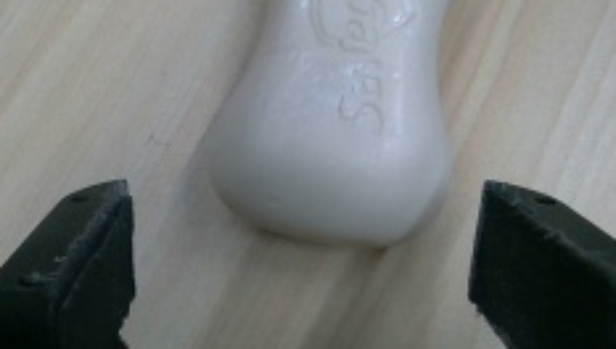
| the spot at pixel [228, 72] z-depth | 0.153 m |
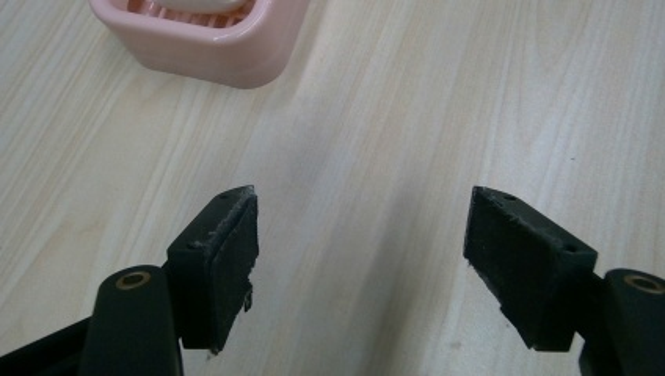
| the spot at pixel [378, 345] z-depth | 0.135 m |
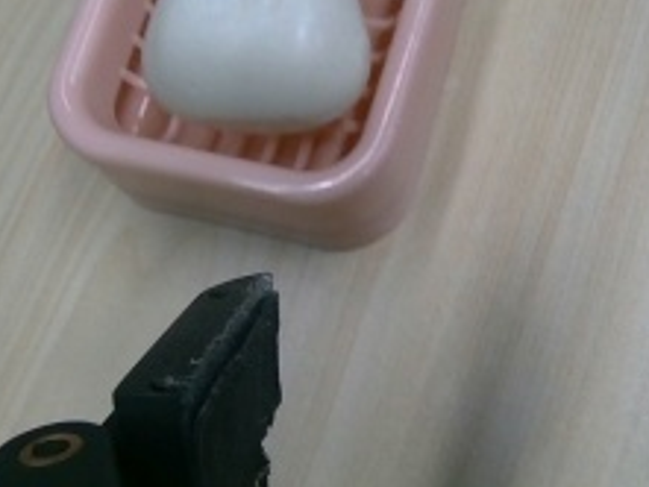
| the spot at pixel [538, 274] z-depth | 0.157 m |
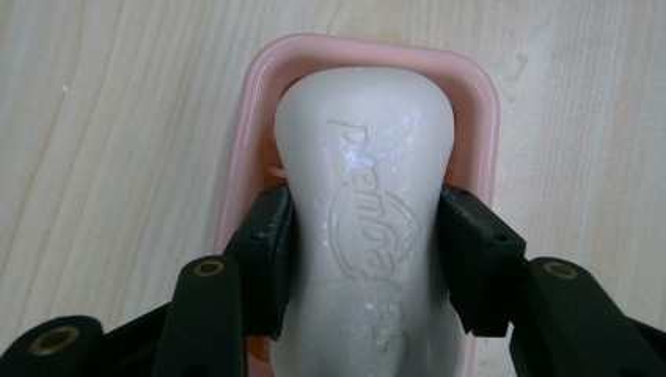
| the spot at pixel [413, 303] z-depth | 0.071 m |
